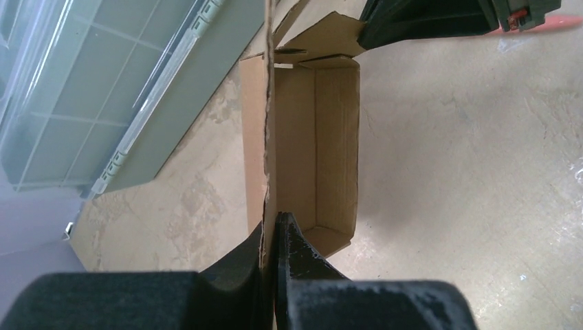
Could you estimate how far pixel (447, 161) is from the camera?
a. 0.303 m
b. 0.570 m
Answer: a
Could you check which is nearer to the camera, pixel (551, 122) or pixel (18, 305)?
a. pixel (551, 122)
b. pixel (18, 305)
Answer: b
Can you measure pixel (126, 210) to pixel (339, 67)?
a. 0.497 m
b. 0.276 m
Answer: a
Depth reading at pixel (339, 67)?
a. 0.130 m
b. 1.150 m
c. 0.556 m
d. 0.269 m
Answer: d
